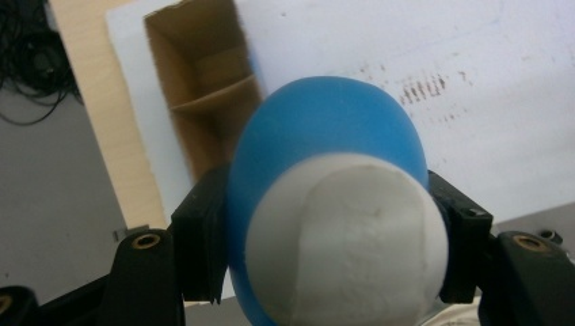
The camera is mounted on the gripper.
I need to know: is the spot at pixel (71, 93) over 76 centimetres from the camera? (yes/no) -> yes
